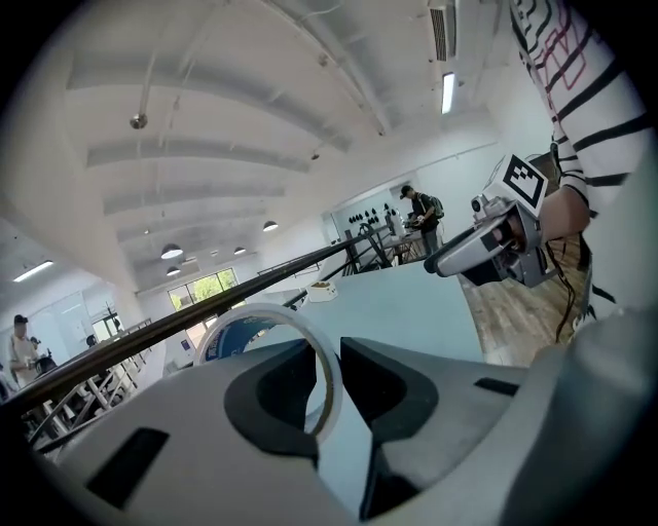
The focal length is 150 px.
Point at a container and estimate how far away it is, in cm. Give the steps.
Pixel: (321, 293)
Edge pixels: (307, 293), (337, 289)
Apparent size = sqrt((337 - 307)^2 + (293 - 289)^2) = 30 px
True size ≈ 17.5 cm
Depth = focal length * true size / apparent size = 150 * 17.5 / 30 = 87.5 cm
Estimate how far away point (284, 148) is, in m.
3.216
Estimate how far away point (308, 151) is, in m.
3.669
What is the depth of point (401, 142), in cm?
317.4
